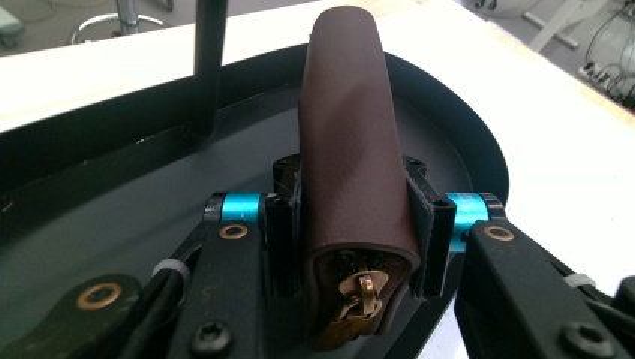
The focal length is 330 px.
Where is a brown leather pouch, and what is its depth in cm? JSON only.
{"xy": [363, 259], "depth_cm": 8.4}
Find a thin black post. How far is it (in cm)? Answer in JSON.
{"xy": [201, 123], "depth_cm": 16.8}
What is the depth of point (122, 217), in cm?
13.8
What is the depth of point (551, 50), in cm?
242.4
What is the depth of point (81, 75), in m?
0.202
